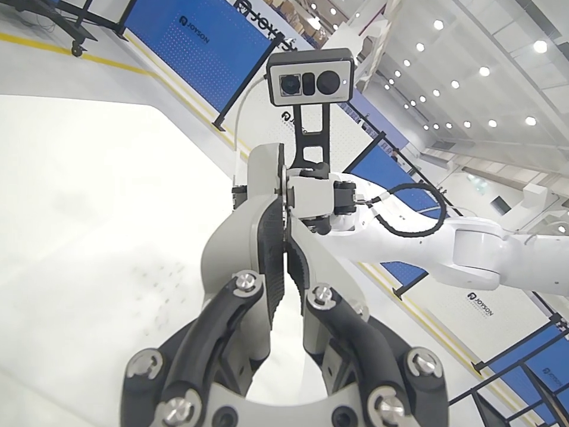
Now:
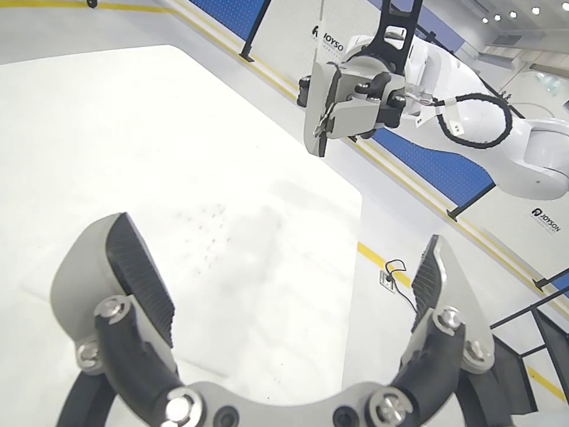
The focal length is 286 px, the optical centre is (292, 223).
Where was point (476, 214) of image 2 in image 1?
[419, 294]
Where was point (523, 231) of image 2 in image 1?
[461, 313]
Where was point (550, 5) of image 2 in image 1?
[479, 121]
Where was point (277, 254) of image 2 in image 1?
hidden
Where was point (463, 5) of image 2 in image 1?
[409, 113]
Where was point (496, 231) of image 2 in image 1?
[436, 312]
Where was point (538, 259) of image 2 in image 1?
[475, 342]
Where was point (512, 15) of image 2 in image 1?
[448, 125]
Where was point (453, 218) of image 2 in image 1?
[398, 297]
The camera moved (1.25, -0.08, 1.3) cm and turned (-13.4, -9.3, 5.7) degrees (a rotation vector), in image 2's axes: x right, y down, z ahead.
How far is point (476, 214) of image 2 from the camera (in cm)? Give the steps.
In image 1: (419, 294)
Lens distortion: small
With the camera's turn undone = (419, 294) rotated by (13.4, 9.3, -5.7) degrees = (479, 213)
Parallax in x = 479 − 476 = 3 px, too small to triangulate
Depth ≈ 328.8 cm
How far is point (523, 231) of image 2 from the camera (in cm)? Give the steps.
In image 1: (461, 313)
Lens distortion: too large to triangulate
Depth ≈ 320.7 cm
